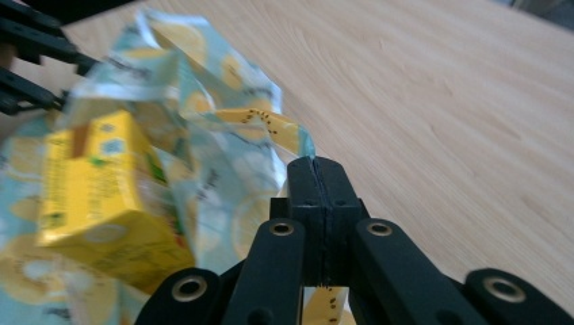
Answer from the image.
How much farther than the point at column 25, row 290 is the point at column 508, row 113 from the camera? The point at column 508, row 113 is 4.4 in farther back.
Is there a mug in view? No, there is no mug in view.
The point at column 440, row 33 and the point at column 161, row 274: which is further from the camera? The point at column 440, row 33 sits farther back.
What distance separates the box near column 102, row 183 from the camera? The box near column 102, row 183 sits about 5.1 in away.
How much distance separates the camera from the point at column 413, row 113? It's roughly 11.3 in from the lens.
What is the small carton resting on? The carton is resting on a crumpled bag with a fruit pattern.
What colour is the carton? Mostly yellow.
